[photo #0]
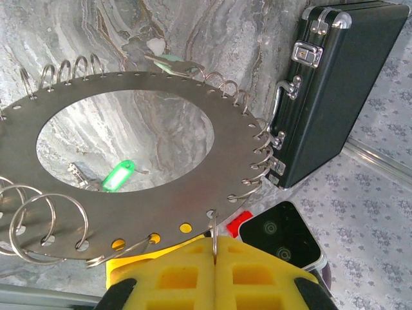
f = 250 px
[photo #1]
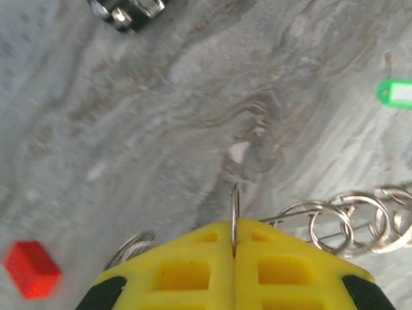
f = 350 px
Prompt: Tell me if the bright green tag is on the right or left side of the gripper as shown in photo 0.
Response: left

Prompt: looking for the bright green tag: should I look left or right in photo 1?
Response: right

